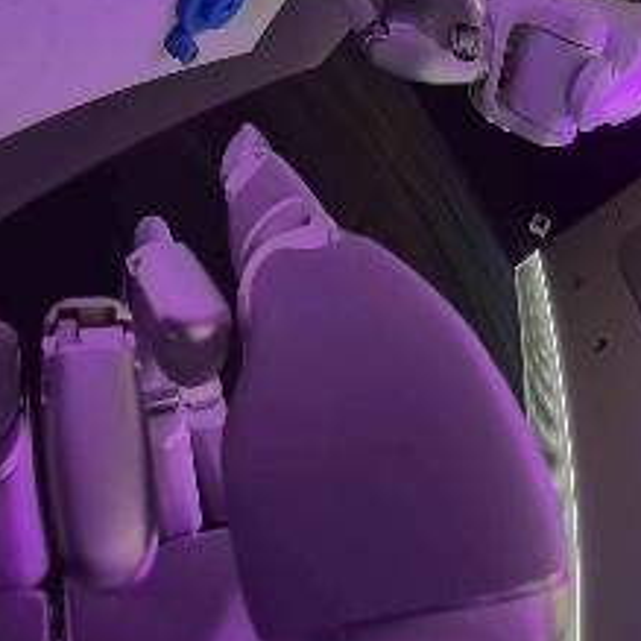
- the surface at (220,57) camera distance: 34.4 cm.
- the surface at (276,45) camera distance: 45.4 cm.
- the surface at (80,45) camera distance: 16.8 cm.
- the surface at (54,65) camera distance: 16.2 cm.
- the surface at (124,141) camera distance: 31.9 cm.
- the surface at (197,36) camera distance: 27.4 cm.
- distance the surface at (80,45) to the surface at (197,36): 12.8 cm.
